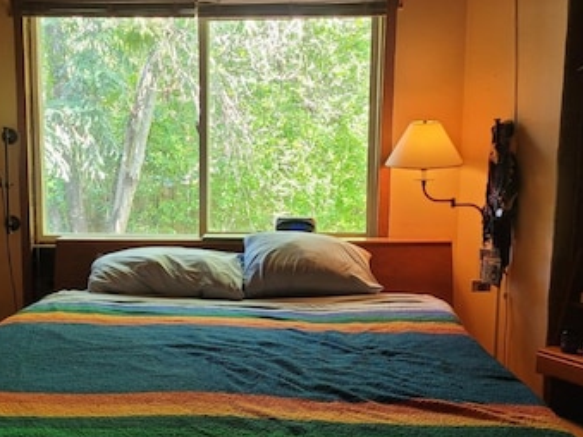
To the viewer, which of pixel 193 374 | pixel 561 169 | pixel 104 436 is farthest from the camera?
pixel 561 169

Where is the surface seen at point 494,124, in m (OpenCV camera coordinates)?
(0.87, -0.40, 3.33)

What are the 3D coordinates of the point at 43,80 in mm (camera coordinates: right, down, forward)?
(-1236, -692, 3560)

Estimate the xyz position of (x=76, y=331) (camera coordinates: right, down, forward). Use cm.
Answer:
(-72, 38, 235)

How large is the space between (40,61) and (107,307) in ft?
4.93

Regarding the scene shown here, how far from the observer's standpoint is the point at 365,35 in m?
3.64

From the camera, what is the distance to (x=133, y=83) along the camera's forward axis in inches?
141

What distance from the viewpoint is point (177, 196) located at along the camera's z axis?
363 cm

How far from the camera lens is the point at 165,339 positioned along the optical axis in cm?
228

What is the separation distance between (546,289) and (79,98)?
2.32 m

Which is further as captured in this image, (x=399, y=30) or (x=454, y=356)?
(x=399, y=30)

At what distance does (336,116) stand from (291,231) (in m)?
0.65

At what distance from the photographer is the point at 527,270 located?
10.8 ft

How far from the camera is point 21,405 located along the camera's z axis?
166 centimetres

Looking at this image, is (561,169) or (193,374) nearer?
(193,374)

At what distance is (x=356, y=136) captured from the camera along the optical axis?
3679mm

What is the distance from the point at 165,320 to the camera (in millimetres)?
2550

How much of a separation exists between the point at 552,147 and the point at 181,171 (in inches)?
65.9

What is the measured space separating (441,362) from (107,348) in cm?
99

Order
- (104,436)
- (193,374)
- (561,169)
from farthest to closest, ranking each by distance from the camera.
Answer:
1. (561,169)
2. (193,374)
3. (104,436)

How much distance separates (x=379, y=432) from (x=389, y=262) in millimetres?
1986

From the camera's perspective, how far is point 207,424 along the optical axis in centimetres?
158

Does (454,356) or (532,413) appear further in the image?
(454,356)
